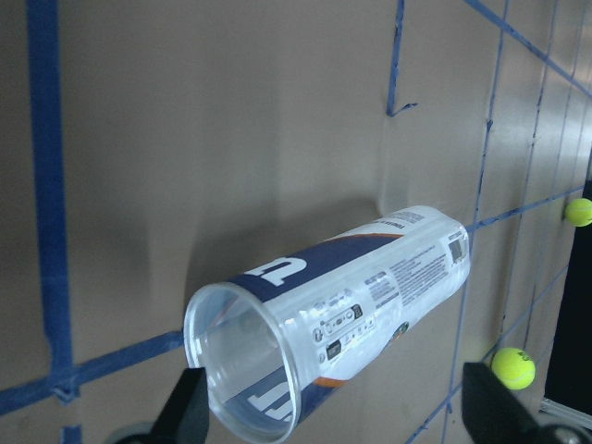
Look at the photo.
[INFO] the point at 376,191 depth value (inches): 13.3
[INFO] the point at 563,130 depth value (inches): 34.2
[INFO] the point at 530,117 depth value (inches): 25.6
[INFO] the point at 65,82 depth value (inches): 6.1
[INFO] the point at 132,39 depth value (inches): 6.7
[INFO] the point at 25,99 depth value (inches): 5.8
